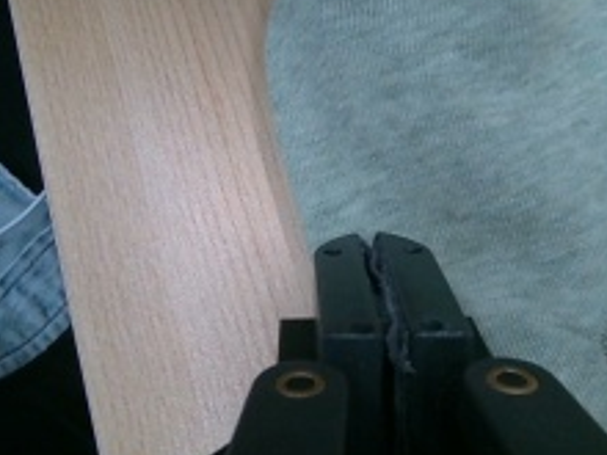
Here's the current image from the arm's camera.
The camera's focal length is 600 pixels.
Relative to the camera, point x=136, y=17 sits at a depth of 140 mm.
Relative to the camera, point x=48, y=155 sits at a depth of 134 mm.
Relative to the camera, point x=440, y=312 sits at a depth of 65 mm.
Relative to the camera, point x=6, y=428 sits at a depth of 201 mm.
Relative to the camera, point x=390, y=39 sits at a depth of 124 mm.
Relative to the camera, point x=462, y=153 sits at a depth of 116 mm.
